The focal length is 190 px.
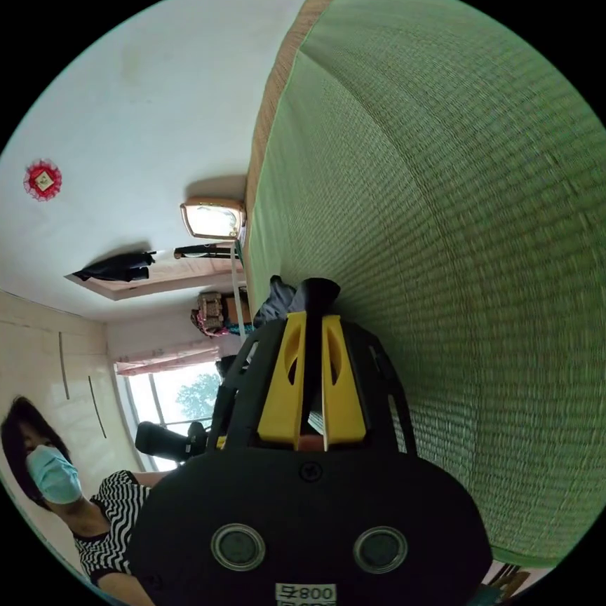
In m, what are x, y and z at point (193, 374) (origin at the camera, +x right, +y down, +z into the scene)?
(-2.380, 1.479, 3.651)

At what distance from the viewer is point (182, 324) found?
348.7cm

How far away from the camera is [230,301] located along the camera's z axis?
3223 millimetres

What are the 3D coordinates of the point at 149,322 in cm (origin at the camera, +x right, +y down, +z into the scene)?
(-313.8, 32.5, 324.2)

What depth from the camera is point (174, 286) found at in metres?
2.533

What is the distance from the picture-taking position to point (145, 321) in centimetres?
321.4

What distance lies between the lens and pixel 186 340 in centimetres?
349.6

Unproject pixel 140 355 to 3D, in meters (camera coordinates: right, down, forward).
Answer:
(-3.372, 0.990, 3.109)

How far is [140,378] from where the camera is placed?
3264 millimetres

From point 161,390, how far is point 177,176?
4378mm

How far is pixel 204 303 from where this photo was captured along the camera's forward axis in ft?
9.560

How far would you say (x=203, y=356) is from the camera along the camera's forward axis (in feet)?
11.822

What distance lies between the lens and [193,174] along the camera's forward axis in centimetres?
86.8

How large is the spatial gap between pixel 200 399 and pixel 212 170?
434.0 cm

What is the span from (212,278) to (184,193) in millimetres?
1872

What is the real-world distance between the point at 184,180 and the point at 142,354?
385.6 centimetres
